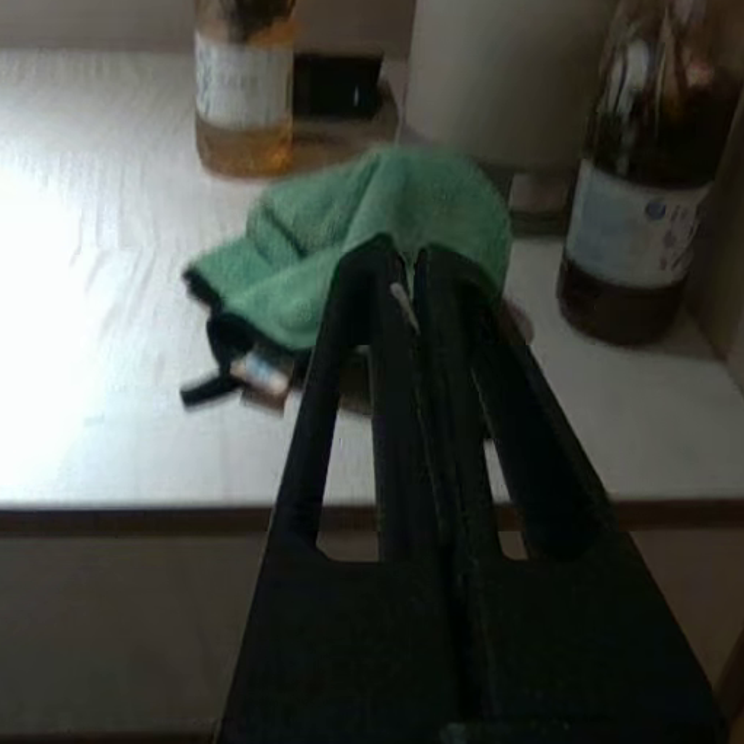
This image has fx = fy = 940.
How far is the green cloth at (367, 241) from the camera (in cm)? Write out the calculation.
True size ≈ 16.1 cm
Edge pixels: (202, 296), (501, 198)
Size in the image = sqrt((501 - 202)^2 + (296 - 198)^2) = 315 px
Distance from the camera = focal length * true size / size in the image = 940 * 16.1 / 315 = 48.0 cm
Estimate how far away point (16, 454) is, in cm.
40.3
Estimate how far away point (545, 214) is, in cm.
55.8
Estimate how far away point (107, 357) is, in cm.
46.1
